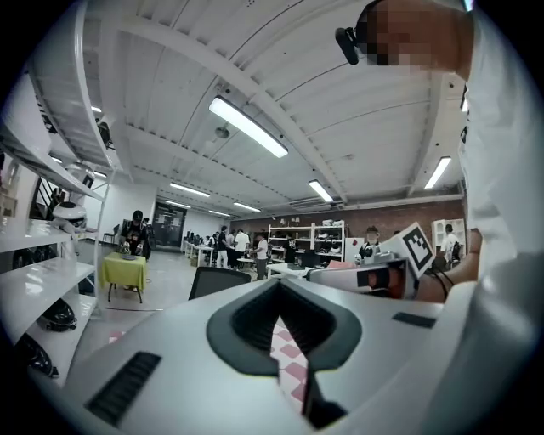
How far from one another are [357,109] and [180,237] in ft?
21.714

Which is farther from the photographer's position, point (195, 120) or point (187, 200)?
point (187, 200)

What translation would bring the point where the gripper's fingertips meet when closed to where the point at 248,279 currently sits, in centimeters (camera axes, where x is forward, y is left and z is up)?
(84.1, 20.7, -45.0)

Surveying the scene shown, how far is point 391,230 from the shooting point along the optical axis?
2.944 m

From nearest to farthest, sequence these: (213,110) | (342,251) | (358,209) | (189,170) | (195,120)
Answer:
1. (213,110)
2. (195,120)
3. (189,170)
4. (342,251)
5. (358,209)

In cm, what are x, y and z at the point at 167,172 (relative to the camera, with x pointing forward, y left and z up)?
(306.9, 313.9, 132.9)

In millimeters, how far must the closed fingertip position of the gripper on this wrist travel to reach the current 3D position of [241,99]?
1961

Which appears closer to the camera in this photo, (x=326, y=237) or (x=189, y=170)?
(x=189, y=170)

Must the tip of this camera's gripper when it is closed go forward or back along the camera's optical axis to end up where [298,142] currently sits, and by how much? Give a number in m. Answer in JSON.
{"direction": "forward", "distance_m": 1.637}

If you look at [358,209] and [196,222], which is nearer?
[358,209]

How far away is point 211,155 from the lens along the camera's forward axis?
2470mm

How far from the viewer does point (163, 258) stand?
4.025 meters

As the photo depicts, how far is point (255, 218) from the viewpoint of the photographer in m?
5.406

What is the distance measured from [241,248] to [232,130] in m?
3.080

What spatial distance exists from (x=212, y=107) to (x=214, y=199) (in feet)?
13.581

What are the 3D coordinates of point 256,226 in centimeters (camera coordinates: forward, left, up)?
(537.2, 73.7, -41.1)

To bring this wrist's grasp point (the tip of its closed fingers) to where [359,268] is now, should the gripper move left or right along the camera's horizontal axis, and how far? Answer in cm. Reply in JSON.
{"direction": "right", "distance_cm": 10.3}

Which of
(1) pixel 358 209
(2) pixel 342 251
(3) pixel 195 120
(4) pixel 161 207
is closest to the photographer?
(3) pixel 195 120

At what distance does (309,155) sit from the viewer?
1997 millimetres

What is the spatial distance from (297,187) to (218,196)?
2.922m

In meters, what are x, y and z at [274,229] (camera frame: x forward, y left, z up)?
(5.037, -0.049, -0.518)

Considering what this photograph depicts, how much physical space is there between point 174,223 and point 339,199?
646.4cm

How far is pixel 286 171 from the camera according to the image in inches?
115.15

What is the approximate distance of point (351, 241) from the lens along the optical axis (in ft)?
10.502

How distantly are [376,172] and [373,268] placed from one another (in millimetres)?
3284

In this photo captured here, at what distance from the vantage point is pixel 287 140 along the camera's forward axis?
1980mm

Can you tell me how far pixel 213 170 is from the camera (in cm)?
287.1
